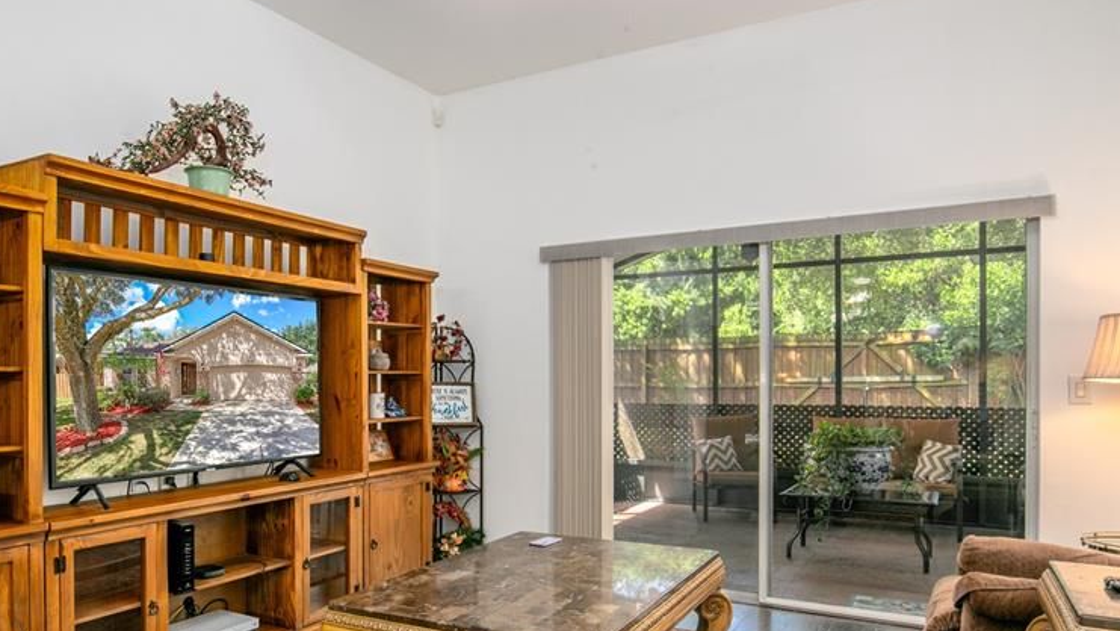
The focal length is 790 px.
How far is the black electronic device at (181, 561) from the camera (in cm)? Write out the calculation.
Edges: (181, 520), (181, 594)
Physical size ≈ 29.0 cm
Size in pixels = 594 - 520 = 74 px
Depth = focal length · physical size / size in pixels = 790 · 29.0 / 74 = 309.6 cm
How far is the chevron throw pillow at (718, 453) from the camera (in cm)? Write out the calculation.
Edges: (696, 466), (742, 466)
Physical size ≈ 26.0 cm
Size in pixels = 742 - 696 = 46 px
Depth = focal length · physical size / size in pixels = 790 · 26.0 / 46 = 446.5 cm
